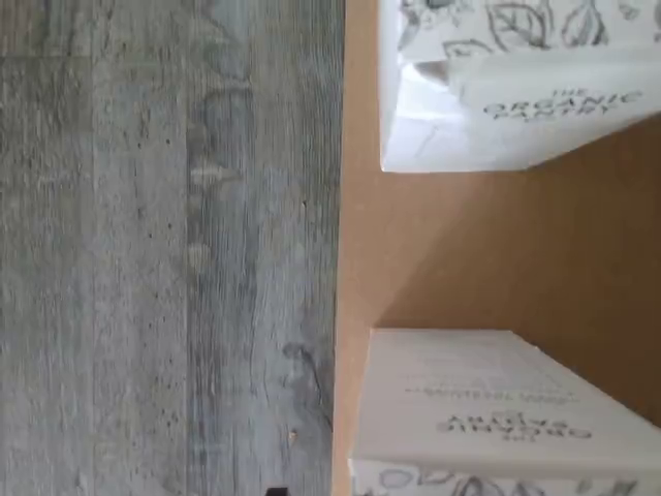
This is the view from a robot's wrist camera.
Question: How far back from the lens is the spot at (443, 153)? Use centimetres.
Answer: 21.0 cm

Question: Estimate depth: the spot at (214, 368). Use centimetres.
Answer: 36.8 cm

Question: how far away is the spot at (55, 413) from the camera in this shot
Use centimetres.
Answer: 37.1 cm

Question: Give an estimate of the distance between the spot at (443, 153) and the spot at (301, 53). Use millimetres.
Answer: 180 mm

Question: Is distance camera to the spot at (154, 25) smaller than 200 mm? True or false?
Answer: False

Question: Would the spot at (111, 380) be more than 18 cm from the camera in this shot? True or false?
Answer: True

